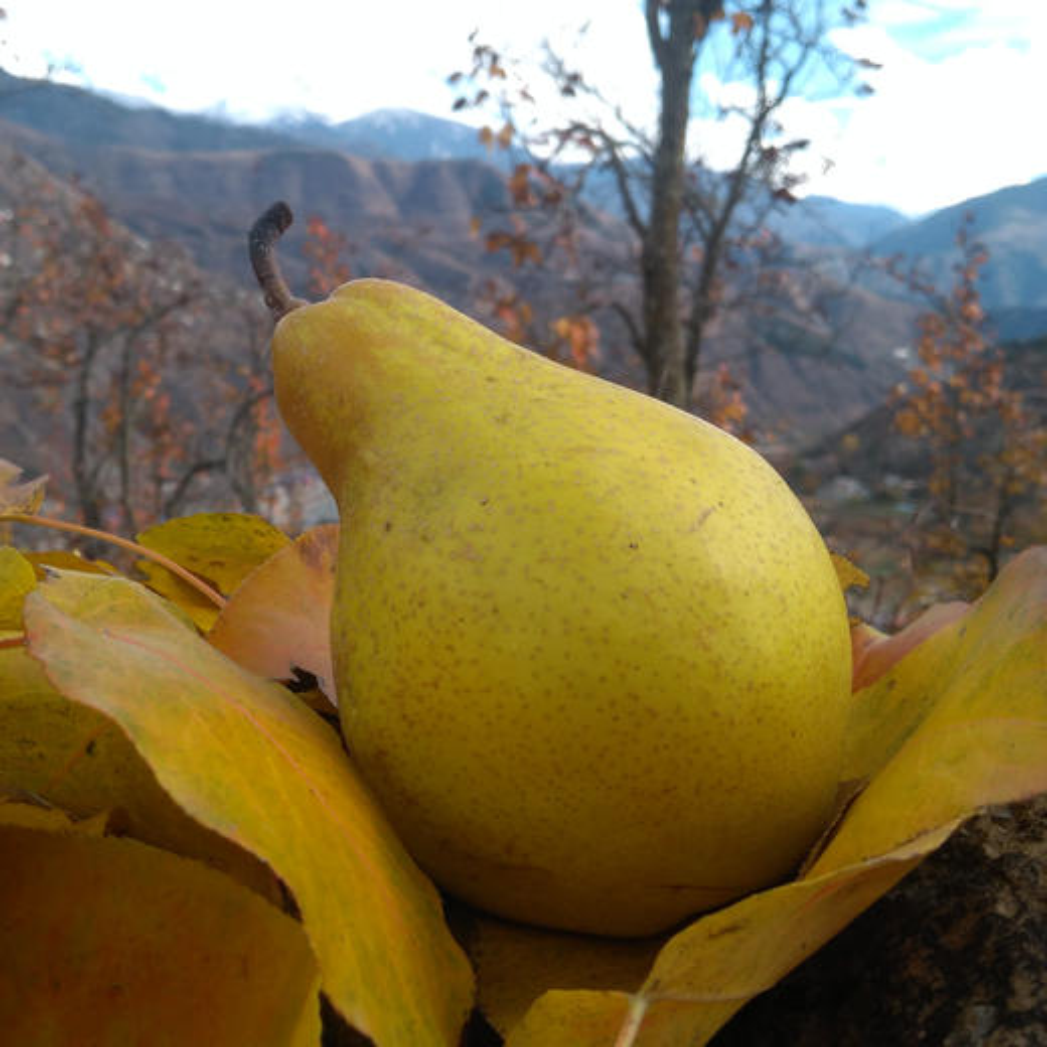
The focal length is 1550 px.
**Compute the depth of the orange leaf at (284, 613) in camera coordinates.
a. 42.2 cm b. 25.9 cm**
b.

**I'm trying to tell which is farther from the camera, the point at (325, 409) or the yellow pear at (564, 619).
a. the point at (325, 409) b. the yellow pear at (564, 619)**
a.

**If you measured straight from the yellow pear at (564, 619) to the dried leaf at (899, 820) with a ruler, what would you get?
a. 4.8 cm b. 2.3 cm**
a.

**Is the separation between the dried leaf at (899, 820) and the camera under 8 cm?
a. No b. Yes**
a.

